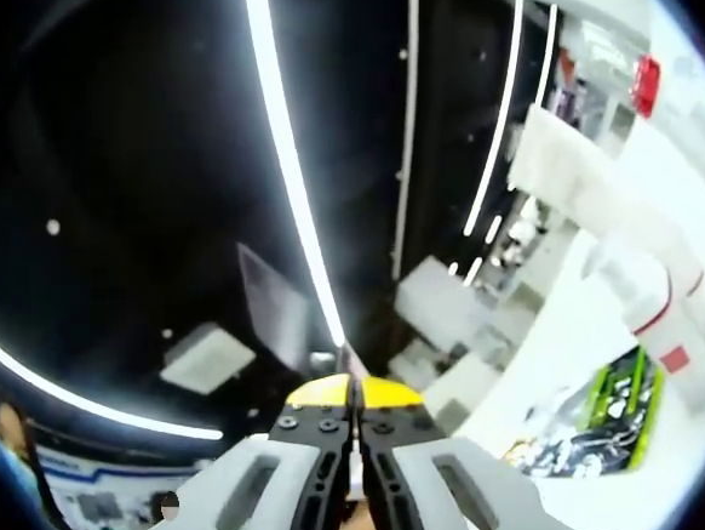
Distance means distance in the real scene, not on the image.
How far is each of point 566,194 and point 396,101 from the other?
2866mm

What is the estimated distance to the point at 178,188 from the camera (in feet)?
5.28

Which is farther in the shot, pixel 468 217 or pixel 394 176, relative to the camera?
pixel 468 217

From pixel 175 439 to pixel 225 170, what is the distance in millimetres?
4417

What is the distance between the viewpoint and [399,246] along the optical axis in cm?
410.7

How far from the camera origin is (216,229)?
204.4 centimetres

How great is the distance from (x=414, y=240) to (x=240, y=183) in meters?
3.09

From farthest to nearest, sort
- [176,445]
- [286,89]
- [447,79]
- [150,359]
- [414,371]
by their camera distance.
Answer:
[414,371] → [176,445] → [447,79] → [150,359] → [286,89]

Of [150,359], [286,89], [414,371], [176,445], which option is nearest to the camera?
[286,89]

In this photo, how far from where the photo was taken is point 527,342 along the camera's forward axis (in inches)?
21.01

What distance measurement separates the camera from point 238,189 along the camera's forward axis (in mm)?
1980

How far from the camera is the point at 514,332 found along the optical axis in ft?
8.80

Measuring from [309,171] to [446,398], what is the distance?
235.6 cm

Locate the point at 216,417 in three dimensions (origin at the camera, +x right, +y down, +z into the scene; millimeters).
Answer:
(-2363, 2625, 3405)

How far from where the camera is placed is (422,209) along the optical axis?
3.88m

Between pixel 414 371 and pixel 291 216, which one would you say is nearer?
pixel 291 216

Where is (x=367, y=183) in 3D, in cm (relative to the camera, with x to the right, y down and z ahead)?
(17.6, -96.0, 293.7)

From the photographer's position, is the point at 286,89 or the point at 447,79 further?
the point at 447,79

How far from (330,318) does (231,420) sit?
2.84 m

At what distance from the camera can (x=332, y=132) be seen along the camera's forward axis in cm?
221.9

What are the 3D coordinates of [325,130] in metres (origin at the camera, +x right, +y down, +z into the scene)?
(-0.259, -1.251, 2.157)

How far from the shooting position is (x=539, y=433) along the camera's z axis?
0.18 m

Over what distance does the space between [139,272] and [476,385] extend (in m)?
2.98
